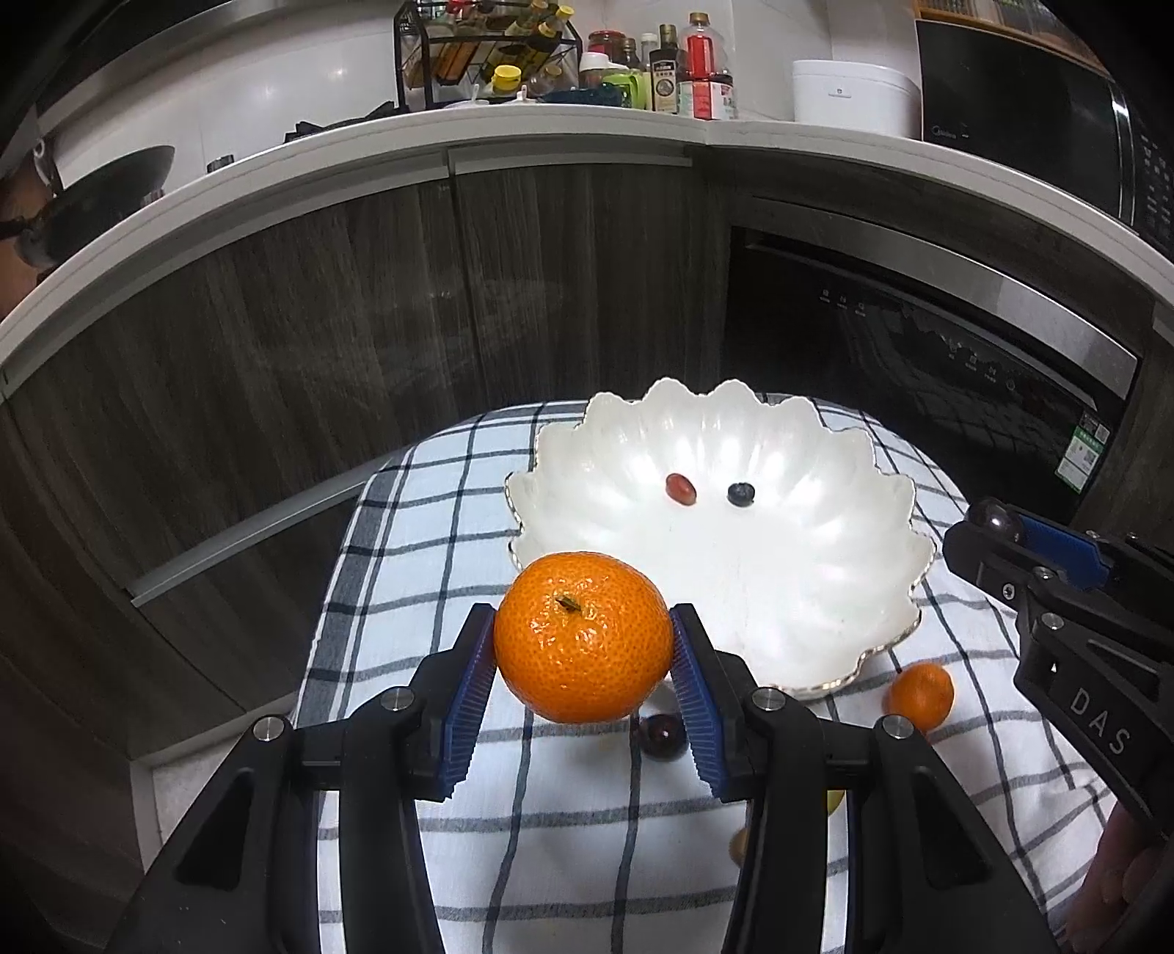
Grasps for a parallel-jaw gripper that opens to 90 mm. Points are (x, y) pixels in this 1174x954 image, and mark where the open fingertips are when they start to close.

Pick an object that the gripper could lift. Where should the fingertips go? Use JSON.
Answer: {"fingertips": [[661, 508], [698, 480]]}

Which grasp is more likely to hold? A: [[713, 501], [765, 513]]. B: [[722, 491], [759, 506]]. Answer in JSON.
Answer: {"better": "B", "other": "slips"}

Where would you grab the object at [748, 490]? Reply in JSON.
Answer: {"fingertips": [[715, 492], [767, 503]]}

